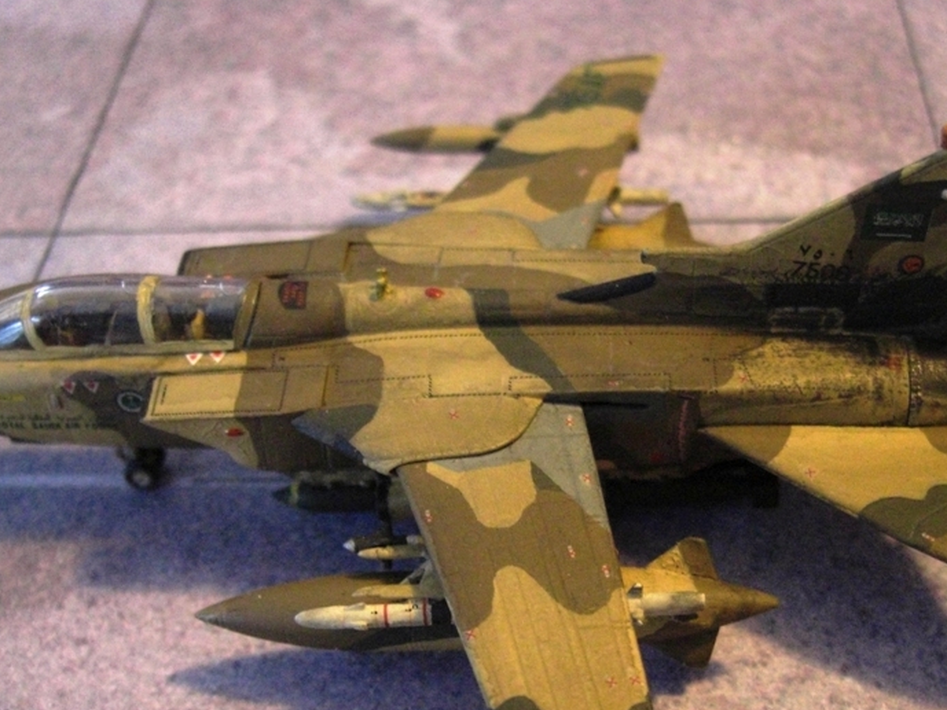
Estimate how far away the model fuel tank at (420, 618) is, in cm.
22.9
